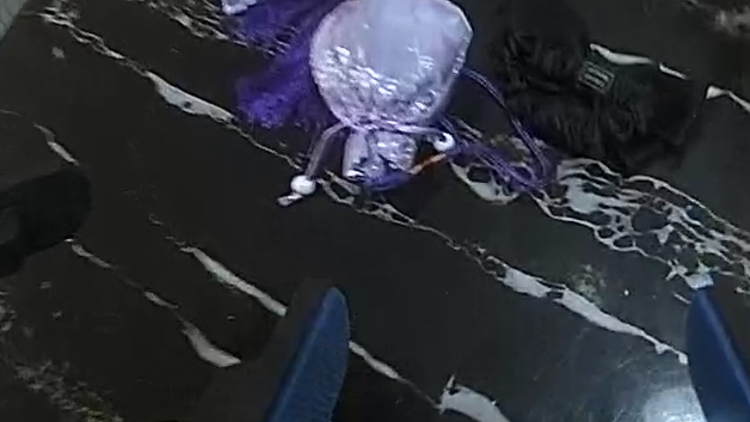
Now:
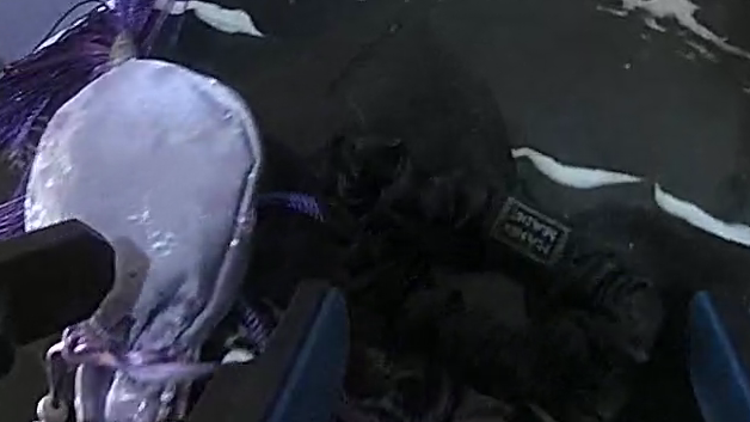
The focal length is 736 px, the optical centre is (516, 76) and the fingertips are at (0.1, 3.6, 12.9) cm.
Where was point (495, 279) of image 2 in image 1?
[577, 103]
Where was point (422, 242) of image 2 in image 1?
[542, 84]
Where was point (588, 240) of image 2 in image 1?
[623, 80]
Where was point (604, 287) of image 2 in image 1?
[630, 98]
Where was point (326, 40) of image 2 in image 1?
out of view
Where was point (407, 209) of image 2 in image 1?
[536, 68]
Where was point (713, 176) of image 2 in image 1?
[688, 63]
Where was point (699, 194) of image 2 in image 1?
[681, 69]
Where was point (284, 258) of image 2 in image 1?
[467, 94]
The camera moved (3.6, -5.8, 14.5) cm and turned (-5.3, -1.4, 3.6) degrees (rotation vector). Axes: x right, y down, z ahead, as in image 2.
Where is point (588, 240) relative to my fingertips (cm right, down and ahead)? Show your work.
In image 1: (623, 80)
Lens distortion: small
Without the rotation = (623, 80) rotated by (5.3, 1.4, -3.6) degrees = (640, 4)
Shift in y = 4 − 240 = -236 px
Pixels from centre = 4 − 76 = -72 px
Depth = (focal length × move down − pixels from centre × move ahead) ÷ shift = (736 × (-5.8) − (-72) × 14.5) ÷ (-236) = (-4268.8 − (-1044)) ÷ (-236) = -3224.8 ÷ (-236) = 13.7 cm
Right of the camera = (x − centre x) × depth ÷ focal length = (588 − 516) × 13.7 ÷ 736 = 1.3 cm
Down from the camera = (y − centre y) × depth ÷ focal length = (240 − 76) × 13.7 ÷ 736 = 3.1 cm
From the fingertips = (right, down, depth) − fingertips = (1.3, 3.1, 13.7) − (0.1, 3.6, 12.9) = (1.2, -0.5, 0.8) cm
Is that point where the fingertips would close? maybe
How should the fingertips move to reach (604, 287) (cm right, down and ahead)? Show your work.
In image 1: (630, 98)
Lens distortion: small
Without the rotation = (630, 98) rotated by (5.3, 1.4, -3.6) degrees = (648, 22)
Shift in y = 22 − 287 = -265 px
Pixels from centre = 22 − 76 = -54 px
Depth = (focal length × move down − pixels from centre × move ahead) ÷ shift = (736 × (-5.8) − (-54) × 14.5) ÷ (-265) = (-4268.8 − (-783)) ÷ (-265) = -3485.8 ÷ (-265) = 13.2 cm
Right of the camera = (x − centre x) × depth ÷ focal length = (604 − 516) × 13.2 ÷ 736 = 1.6 cm
Down from the camera = (y − centre y) × depth ÷ focal length = (287 − 76) × 13.2 ÷ 736 = 3.8 cm
From the fingertips = (right, down, depth) − fingertips = (1.6, 3.8, 13.2) − (0.1, 3.6, 12.9) = (1.5, 0.2, 0.3) cm
Is that point where the fingertips would close? yes
